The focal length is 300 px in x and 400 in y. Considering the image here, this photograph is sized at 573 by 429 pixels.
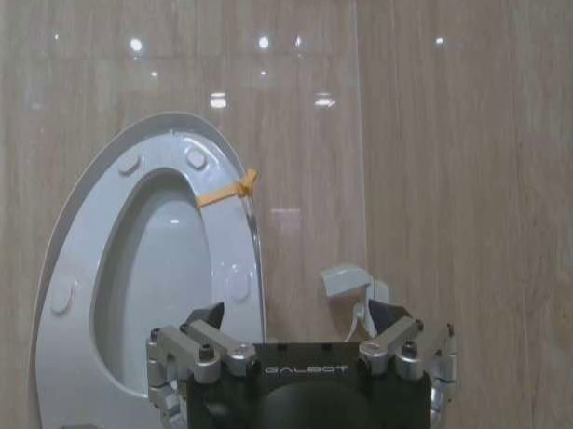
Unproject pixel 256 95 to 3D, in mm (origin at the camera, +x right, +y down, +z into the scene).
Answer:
(-88, -264, 896)

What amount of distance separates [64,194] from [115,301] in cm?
46.1

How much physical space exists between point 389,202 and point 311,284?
0.284 meters

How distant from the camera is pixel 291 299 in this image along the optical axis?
2.795 feet

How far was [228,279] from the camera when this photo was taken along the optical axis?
0.534 m

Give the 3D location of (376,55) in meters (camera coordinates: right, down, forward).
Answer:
(0.225, -0.298, 0.757)

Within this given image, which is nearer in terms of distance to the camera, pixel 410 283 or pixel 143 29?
pixel 410 283

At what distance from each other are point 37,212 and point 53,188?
0.064 m

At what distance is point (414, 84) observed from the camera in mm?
564

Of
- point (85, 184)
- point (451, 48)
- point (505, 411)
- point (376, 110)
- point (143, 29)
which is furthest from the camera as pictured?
point (143, 29)

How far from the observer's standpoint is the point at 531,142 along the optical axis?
311 millimetres

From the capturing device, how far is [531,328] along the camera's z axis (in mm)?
317

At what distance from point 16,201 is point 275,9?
0.844 meters

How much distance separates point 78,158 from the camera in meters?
0.855

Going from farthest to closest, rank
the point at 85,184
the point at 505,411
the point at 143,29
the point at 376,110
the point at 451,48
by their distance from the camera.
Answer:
the point at 143,29, the point at 376,110, the point at 85,184, the point at 451,48, the point at 505,411

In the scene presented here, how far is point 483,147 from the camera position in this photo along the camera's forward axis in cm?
38.4

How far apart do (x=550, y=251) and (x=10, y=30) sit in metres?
1.254

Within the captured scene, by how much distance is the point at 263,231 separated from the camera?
2.835 feet

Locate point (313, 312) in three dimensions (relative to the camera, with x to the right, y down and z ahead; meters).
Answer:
(0.075, 0.206, 0.848)

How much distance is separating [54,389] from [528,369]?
2.158 feet

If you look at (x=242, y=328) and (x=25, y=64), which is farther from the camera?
(x=25, y=64)

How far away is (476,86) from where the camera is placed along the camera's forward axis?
1.292ft

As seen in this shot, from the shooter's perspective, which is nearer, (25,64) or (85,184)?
(85,184)
